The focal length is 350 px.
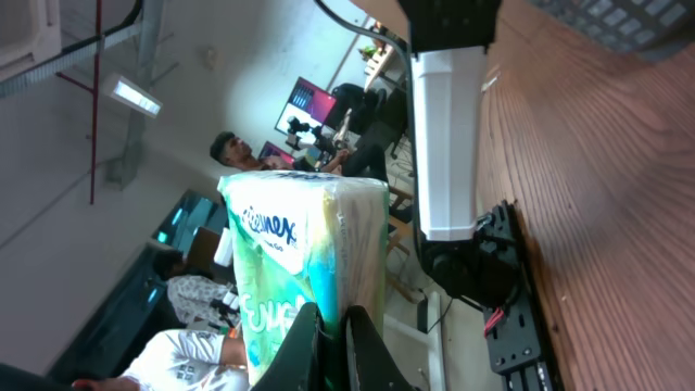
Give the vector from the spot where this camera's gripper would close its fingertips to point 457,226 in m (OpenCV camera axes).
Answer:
(0.120, 0.000, 0.279)

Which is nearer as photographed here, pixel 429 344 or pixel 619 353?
pixel 619 353

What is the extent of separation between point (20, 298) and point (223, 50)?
3142mm

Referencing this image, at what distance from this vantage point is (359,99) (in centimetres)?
373.7

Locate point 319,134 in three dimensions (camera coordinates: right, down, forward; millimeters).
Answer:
(-196, -472, 2787)

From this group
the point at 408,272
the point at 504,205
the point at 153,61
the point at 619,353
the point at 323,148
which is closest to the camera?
the point at 619,353

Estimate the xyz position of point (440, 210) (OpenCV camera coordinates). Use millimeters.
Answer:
(99, 17, 365)

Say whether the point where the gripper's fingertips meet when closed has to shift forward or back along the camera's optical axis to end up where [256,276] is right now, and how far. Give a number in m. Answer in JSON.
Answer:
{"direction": "forward", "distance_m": 0.022}

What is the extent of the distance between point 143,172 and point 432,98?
187.05 inches

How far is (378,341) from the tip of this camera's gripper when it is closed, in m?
0.025

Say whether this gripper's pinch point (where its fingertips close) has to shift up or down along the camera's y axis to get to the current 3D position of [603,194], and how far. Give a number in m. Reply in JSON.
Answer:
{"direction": "up", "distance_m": 0.034}

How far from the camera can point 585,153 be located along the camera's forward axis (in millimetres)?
467

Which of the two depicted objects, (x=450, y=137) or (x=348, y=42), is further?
(x=348, y=42)

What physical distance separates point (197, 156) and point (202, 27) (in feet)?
4.848

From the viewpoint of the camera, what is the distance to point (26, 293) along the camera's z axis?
10.814 ft

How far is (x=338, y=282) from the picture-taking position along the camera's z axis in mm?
88

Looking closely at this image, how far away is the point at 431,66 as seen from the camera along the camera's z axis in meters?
0.276

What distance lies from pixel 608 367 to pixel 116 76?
12.634 ft

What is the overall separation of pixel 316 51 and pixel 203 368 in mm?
3570

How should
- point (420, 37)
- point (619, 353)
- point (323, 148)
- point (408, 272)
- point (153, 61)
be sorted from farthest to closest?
point (153, 61) → point (323, 148) → point (408, 272) → point (619, 353) → point (420, 37)

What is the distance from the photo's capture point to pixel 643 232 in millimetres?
350

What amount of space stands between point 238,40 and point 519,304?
4.169m

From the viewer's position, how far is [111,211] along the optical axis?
13.488ft

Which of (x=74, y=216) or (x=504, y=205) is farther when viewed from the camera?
(x=74, y=216)

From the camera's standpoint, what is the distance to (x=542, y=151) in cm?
55.1

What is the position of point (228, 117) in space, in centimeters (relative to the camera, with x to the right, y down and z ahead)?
(-138.5, -90.8, 419.5)

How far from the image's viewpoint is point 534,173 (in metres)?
0.542
